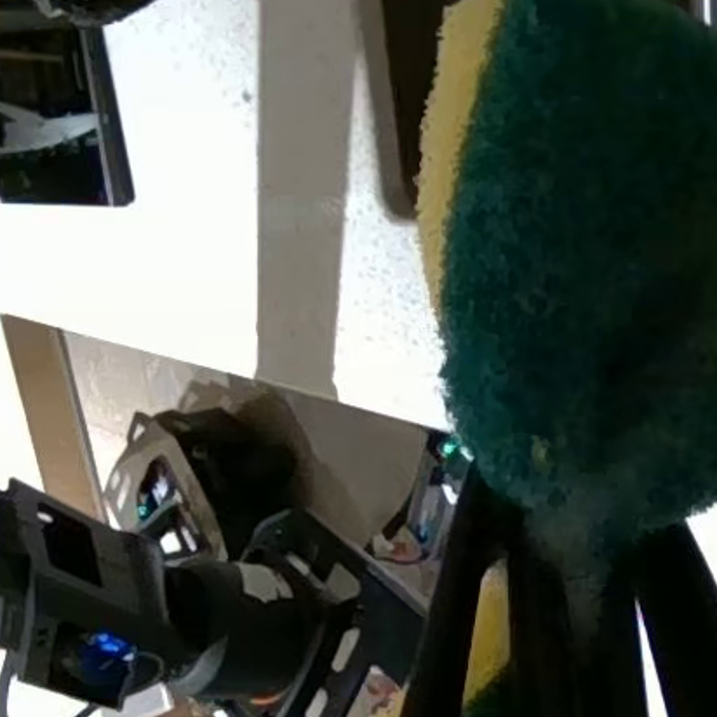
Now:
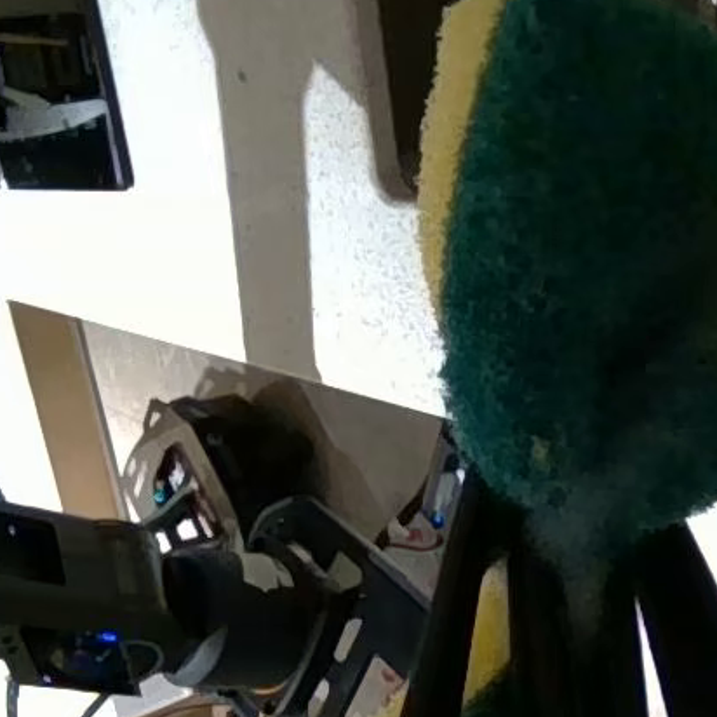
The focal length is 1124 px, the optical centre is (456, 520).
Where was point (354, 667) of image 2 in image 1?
[351, 677]
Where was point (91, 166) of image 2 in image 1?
[88, 182]
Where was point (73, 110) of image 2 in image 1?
[69, 124]
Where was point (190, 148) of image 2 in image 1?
[191, 167]
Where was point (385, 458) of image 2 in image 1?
[369, 472]
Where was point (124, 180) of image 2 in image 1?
[119, 196]
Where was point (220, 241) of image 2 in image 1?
[222, 256]
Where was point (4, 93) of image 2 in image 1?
out of view
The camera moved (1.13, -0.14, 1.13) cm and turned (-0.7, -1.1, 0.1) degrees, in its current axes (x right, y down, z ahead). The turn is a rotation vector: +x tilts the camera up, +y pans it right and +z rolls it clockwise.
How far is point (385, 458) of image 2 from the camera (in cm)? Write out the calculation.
Match in image 1: (369, 472)
Lens distortion: small
Corrected for the turn = (369, 472) rotated by (0.7, 1.1, -0.1) degrees = (391, 458)
Disparity in x = 391 - 385 = 6 px, too small to triangulate
Depth ~ 235.5 cm
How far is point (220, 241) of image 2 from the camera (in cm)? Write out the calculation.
Match in image 1: (222, 256)
Lens distortion: small
Corrected for the turn = (222, 256) rotated by (0.7, 1.1, -0.1) degrees = (243, 243)
Disparity in x = 243 - 220 = 23 px
Pixels from centre = 243 - 456 = -213 px
Depth = (focal length * move right - pixels from centre * move ahead) / disparity = (1124 * 1.13 - (-213) * 1.13) / 23 = (1270.12 - (-240.69)) / 23 = 1510.81 / 23 = 65.7 cm
